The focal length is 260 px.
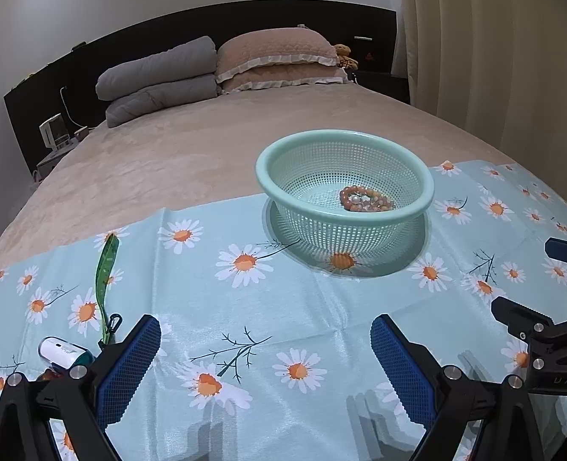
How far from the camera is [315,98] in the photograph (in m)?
0.921

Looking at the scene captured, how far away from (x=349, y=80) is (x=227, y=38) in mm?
782

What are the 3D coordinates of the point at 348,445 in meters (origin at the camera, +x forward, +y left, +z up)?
(0.136, -0.050, -0.151)

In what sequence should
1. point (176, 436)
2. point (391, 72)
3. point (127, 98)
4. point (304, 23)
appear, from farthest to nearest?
point (391, 72) → point (304, 23) → point (127, 98) → point (176, 436)

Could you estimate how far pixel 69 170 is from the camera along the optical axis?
2.071 ft

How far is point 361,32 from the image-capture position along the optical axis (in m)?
1.407

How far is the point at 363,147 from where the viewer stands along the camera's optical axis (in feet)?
1.190

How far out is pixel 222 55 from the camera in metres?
1.143

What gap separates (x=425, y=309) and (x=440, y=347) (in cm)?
4.4

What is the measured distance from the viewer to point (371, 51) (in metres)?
1.495

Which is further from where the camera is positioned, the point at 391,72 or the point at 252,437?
the point at 391,72

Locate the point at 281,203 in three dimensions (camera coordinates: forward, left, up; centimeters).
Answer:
(24.4, 0.2, 2.5)

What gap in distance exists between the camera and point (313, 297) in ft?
0.797

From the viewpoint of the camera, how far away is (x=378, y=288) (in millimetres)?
248

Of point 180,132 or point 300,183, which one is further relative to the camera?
point 180,132

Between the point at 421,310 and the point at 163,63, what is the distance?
1.357m

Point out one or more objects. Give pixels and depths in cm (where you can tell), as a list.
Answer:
- mint-green mesh basket [344,147]
- daisy-print cloth [265,307]: 23.5 cm
- beige bed [189,149]: 55.7 cm
- clasp [115,323]: 21.9 cm
- white appliance [52,133]: 104.4 cm

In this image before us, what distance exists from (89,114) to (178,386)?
6.180 ft
